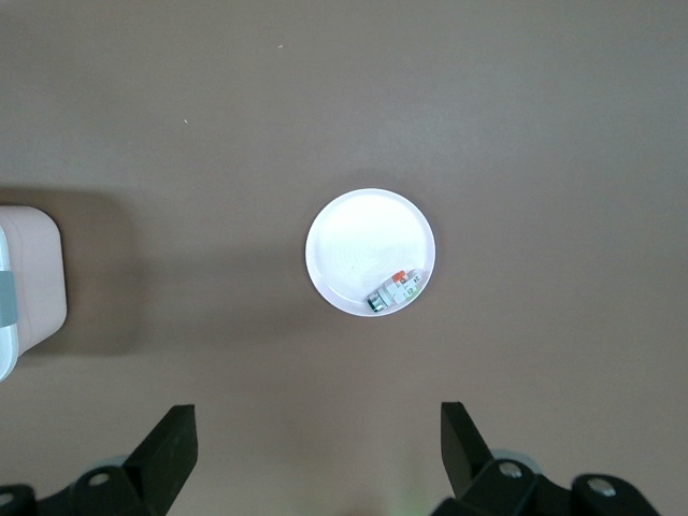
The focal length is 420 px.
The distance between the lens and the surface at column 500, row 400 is 64.5 centimetres.
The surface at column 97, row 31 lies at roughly 56.8 centimetres from the camera.
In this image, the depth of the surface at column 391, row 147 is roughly 58.6 centimetres.
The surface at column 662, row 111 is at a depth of 57.0 centimetres.
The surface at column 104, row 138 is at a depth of 59.1 centimetres.
